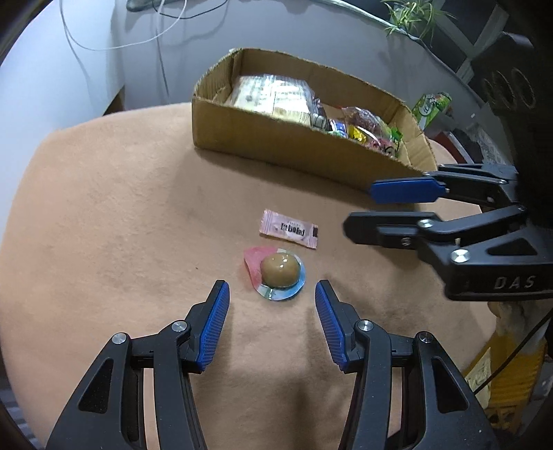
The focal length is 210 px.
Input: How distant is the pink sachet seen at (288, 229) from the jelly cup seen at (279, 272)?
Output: 4.2 cm
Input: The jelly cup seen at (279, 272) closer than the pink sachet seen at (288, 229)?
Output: Yes
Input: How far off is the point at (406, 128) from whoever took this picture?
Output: 23.3 cm
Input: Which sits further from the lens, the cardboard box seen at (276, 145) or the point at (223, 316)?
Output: The cardboard box seen at (276, 145)
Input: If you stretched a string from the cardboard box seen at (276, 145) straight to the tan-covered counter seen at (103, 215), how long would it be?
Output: 16.7 cm
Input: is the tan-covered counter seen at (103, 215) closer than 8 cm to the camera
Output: No
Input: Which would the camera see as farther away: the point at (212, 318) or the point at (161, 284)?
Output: The point at (161, 284)
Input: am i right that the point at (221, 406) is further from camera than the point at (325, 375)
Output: No
